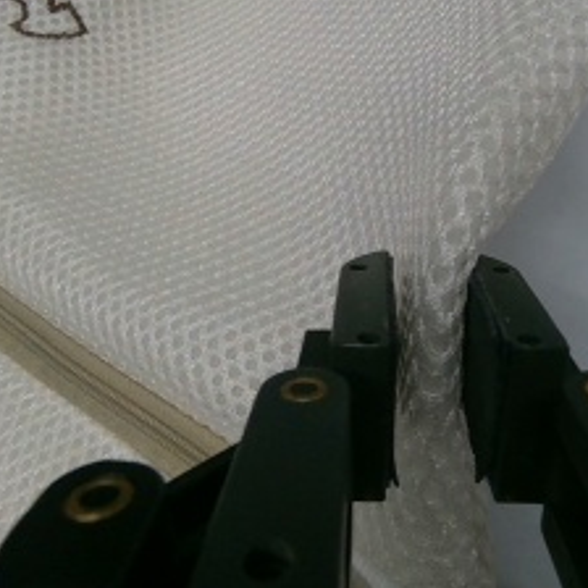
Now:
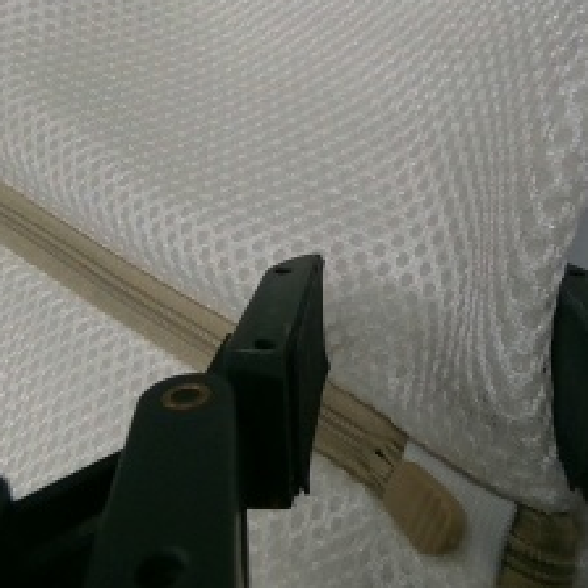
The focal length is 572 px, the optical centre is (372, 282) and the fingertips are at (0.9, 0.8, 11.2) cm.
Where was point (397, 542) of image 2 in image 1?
out of view
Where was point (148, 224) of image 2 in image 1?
[97, 310]
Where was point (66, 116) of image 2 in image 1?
[29, 204]
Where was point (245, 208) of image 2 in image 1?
[185, 298]
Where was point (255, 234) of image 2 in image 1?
[192, 323]
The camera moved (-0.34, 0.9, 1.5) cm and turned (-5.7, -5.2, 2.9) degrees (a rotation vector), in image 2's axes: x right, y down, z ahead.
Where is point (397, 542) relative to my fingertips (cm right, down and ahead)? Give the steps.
Match in image 1: out of view, so can't triangulate
Depth by eye: about 10.2 cm
Right of the camera = (x - centre x) * depth / focal length = (397 - 372) * 10.2 / 572 = 0.4 cm
Down from the camera = (y - centre y) * depth / focal length = (542 - 282) * 10.2 / 572 = 4.6 cm
From the fingertips = (right, down, depth) - fingertips = (0.4, 4.6, 10.2) - (0.9, 0.8, 11.2) = (-0.5, 3.8, -1.0) cm
Between the fingers? no
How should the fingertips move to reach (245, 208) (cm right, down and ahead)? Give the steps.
Match in image 1: (185, 298)
Lens distortion: small
Corrected for the turn = (185, 298) rotated by (5.7, 5.2, -2.9) degrees = (240, 249)
Disparity in y = 249 - 208 = 41 px
Pixels from centre = 249 - 282 = -33 px
Depth = (focal length * move down - pixels from centre * move ahead) / disparity = (572 * 0.9 - (-33) * 1.5) / 41 = (514.8 - (-49.5)) / 41 = 564.3 / 41 = 13.8 cm
Right of the camera = (x - centre x) * depth / focal length = (245 - 372) * 13.8 / 572 = -3.1 cm
Down from the camera = (y - centre y) * depth / focal length = (208 - 282) * 13.8 / 572 = -1.8 cm
From the fingertips = (right, down, depth) - fingertips = (-3.1, -1.8, 13.8) - (0.9, 0.8, 11.2) = (-4.0, -2.6, 2.6) cm
Between the fingers? no
